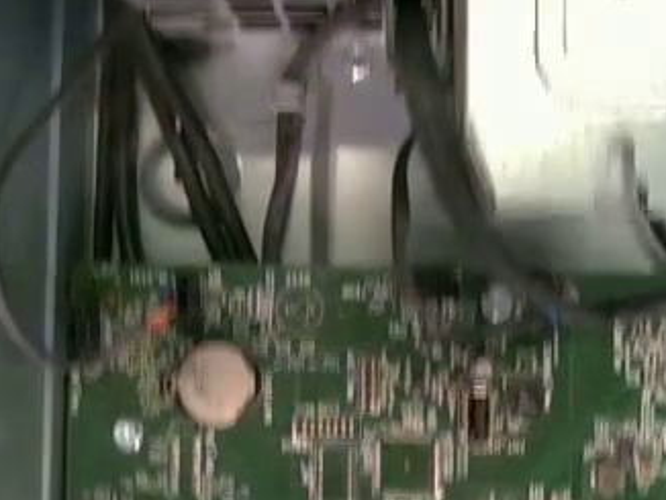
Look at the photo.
**Question:** Guess how far the green board @ (519, 429) is from the lens. Measure in centimeters. Number only.
**Answer:** 20.5

**Question:** i need the depth for the spot at pixel (254, 182)
Measure in centimeters. Number only.
**Answer:** 22.8

**Question:** How far into the scene is the spot at pixel (438, 452), counting from the camera in centimeters? Number only.
**Answer:** 20.6

**Question:** How far off is the spot at pixel (144, 58) from whoever took this picture in centimeters? Number only.
**Answer:** 21.6

**Question:** Estimate depth: the spot at pixel (197, 66). Measure in centimeters. Number only.
**Answer:** 23.0

**Question:** Estimate the distance from the camera to the spot at pixel (68, 333). Measure in centimeters. Number only.
**Answer:** 20.5

